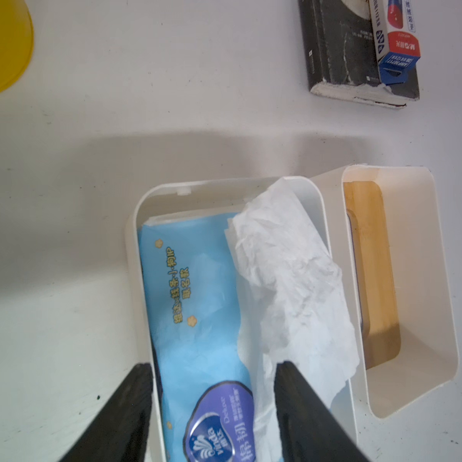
<question>Left or right: where is the pack @ (194,299) relative to the jaws?
[A] right [B] left</question>
<answer>B</answer>
<question>do i go right to grab the card packet @ (397,39)?
[A] No [B] Yes</question>
<answer>B</answer>
<question>what's the forward distance to the pack @ (194,299) from the fingertips along the gripper's pointing direction
[A] 0.065 m [B] 0.014 m [C] 0.023 m [D] 0.039 m</question>
<answer>D</answer>
<question>In the wrist camera, up or down from the end effector centerline, how far is the card packet @ (397,39)?
[A] down by 0.129 m [B] up by 0.129 m</question>
<answer>B</answer>
<question>fingertips to the card packet @ (397,39), forward component along the tool axis only?
[A] 0.117 m [B] 0.255 m</question>
<answer>B</answer>
